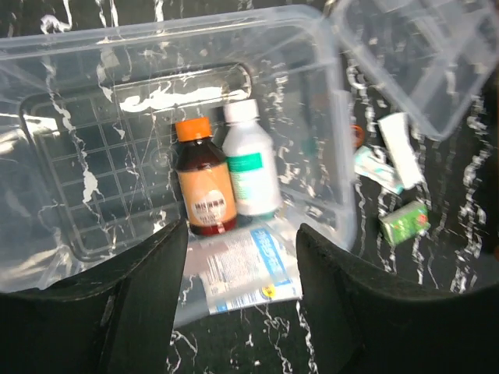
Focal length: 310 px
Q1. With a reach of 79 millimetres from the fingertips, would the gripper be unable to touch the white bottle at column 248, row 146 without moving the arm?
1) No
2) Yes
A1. 2

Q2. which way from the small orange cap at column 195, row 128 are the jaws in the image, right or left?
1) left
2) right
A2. 2

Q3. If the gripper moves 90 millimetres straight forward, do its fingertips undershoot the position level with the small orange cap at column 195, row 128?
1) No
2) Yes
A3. 2

